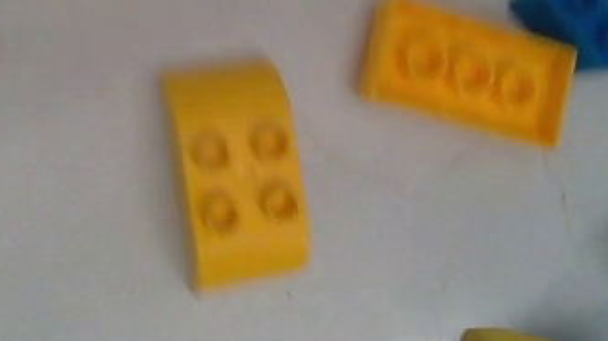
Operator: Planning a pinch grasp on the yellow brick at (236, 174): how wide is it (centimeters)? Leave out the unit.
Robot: 3.2
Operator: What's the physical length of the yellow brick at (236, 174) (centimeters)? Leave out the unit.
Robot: 5.9
